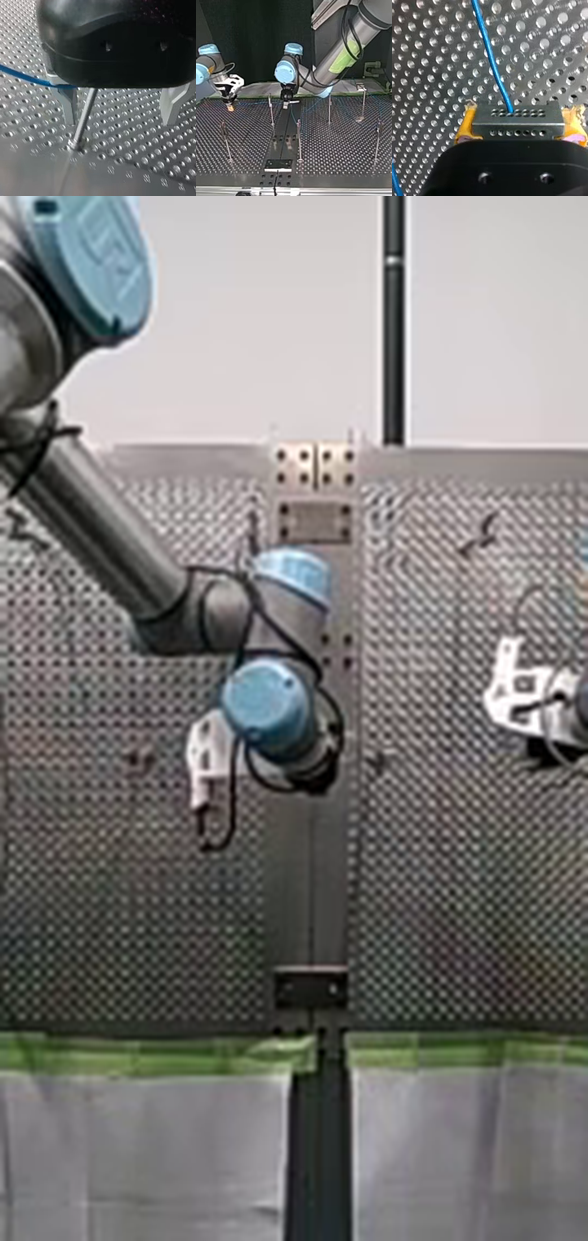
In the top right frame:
1. Is it pixel x=504, y=86 or pixel x=421, y=159 that's farther from the camera? Reply in plain English.
Pixel x=421, y=159 is the farther one.
2. Is it pixel x=406, y=109 or the connector near x=518, y=122 that's farther from the camera? Reply in plain English.
Pixel x=406, y=109 is the farther one.
3. Is it pixel x=578, y=46 or pixel x=564, y=183 that's farther from the camera? Reply in plain English.
Pixel x=578, y=46 is the farther one.
4. Is it pixel x=544, y=15 or pixel x=521, y=134 that's farther from the camera? Reply in plain English.
Pixel x=544, y=15 is the farther one.
5. Pixel x=564, y=183 to the connector near x=518, y=122, how far? (in cm) Reply in plain English.
Somewhere around 4.6 centimetres.
6. Estimate, in the real 3D scene, the distance from pixel x=504, y=86 to pixel x=421, y=159. (in cm) Reply in plain English.
About 18.6 centimetres.
